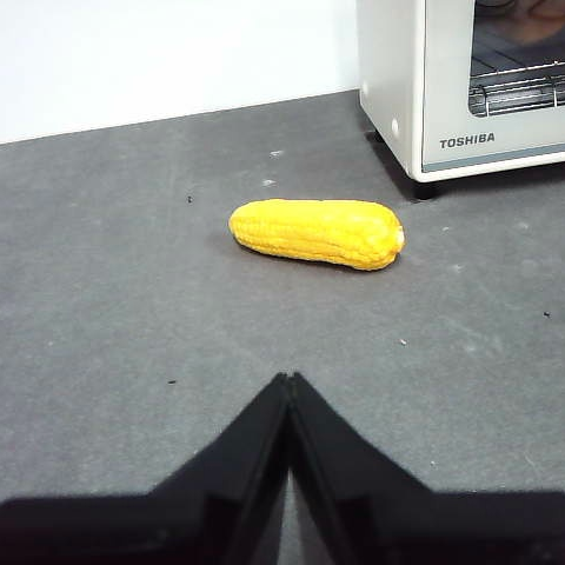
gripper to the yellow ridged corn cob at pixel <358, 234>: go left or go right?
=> right
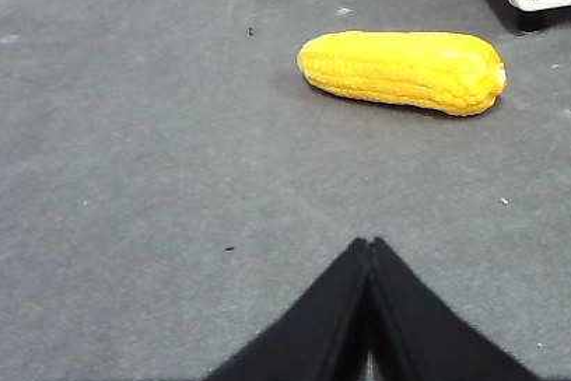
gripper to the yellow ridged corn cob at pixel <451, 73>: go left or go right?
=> right
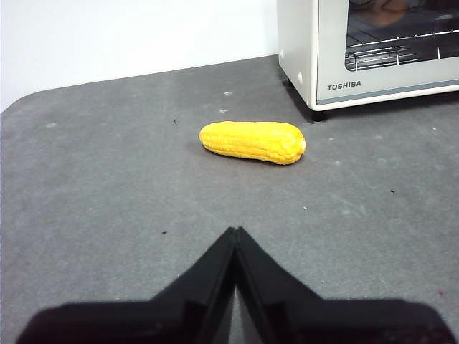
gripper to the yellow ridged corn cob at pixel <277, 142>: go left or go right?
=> right
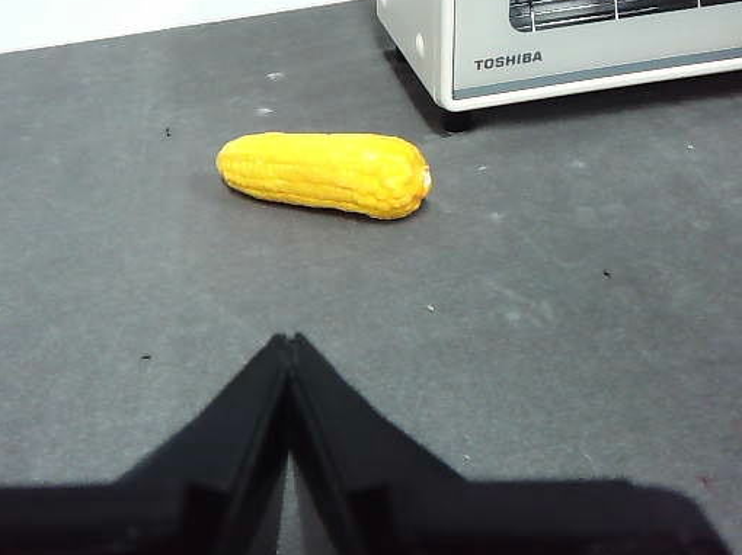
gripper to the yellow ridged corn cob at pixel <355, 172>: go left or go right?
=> right
